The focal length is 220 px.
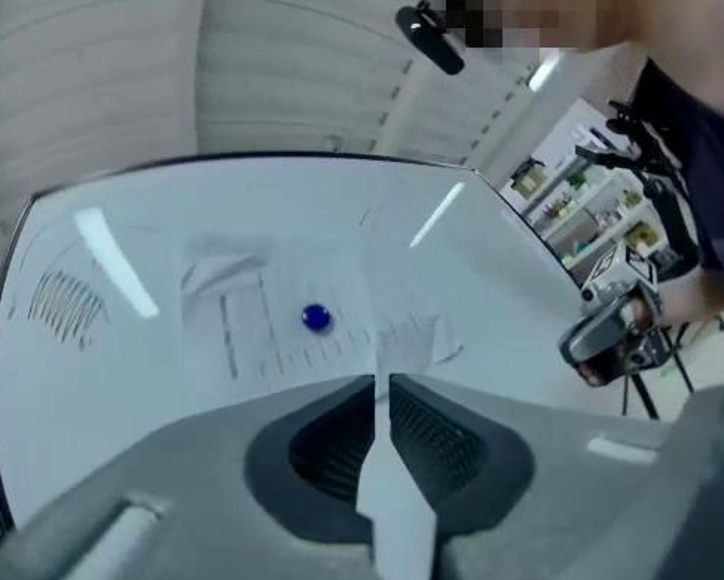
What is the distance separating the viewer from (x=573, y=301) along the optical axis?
1.560 ft

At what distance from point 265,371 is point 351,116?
1728 mm

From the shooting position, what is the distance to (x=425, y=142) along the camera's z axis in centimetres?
179.7

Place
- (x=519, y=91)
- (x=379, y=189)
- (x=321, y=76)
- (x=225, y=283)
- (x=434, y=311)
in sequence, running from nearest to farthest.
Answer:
1. (x=225, y=283)
2. (x=434, y=311)
3. (x=379, y=189)
4. (x=321, y=76)
5. (x=519, y=91)

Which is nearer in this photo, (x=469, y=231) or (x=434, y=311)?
(x=434, y=311)

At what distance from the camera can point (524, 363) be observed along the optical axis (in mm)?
307

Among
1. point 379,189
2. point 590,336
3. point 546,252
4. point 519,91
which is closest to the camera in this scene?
point 590,336

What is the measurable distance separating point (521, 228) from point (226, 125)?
157.0 centimetres

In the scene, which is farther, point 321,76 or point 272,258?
point 321,76

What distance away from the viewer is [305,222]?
0.31 meters

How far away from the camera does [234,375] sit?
0.629ft

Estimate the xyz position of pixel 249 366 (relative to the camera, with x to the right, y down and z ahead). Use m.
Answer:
(-0.107, 0.073, 0.200)

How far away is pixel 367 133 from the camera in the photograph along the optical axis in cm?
152.2

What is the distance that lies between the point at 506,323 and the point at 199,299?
1.431 feet

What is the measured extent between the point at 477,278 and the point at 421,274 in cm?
12.5

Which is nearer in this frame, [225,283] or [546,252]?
[225,283]

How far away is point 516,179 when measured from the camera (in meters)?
2.26

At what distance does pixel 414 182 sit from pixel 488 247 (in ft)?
0.73

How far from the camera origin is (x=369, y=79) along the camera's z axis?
112.3 cm

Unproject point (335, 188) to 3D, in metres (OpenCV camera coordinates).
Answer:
(-0.049, -0.175, 0.364)

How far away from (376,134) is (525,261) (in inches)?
64.60

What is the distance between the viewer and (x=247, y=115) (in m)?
1.04

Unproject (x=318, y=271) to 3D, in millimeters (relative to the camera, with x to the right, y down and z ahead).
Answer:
(-53, -22, 274)
